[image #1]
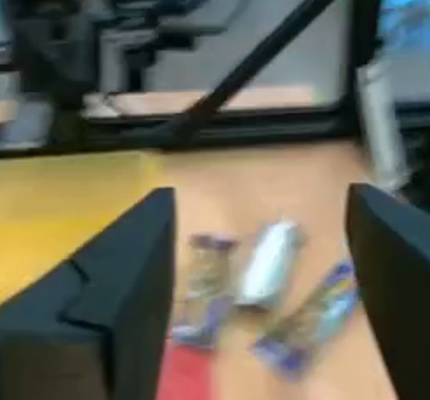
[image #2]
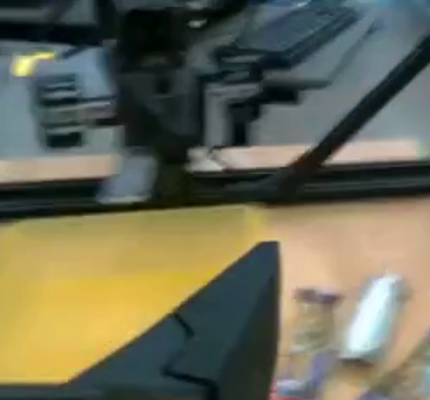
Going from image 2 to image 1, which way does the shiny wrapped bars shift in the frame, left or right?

left

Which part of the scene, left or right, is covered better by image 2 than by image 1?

left

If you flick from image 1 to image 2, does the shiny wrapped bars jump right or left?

right

